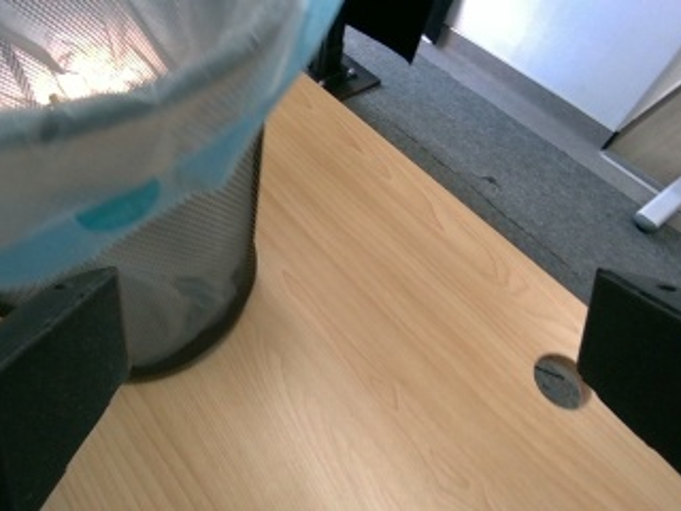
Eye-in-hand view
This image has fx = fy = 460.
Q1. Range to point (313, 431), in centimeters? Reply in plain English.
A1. Looking through the camera, point (313, 431) is about 34.8 cm away.

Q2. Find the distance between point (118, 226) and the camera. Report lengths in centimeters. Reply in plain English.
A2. The range from the camera to point (118, 226) is 17.9 cm.

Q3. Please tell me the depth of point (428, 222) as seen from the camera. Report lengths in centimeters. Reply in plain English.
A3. The camera sees point (428, 222) at a depth of 48.9 cm.

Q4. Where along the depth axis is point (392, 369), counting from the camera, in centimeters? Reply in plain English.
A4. In camera coordinates, point (392, 369) has a depth of 38.7 cm.

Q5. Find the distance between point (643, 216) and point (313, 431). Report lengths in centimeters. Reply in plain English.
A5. The straight-line distance between point (643, 216) and point (313, 431) is 142.9 cm.

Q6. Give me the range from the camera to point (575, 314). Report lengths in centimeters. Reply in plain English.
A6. From the lens, point (575, 314) is about 44.8 cm away.

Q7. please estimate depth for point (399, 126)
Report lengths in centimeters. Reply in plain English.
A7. Along the camera's viewing axis, point (399, 126) is 157.5 cm out.

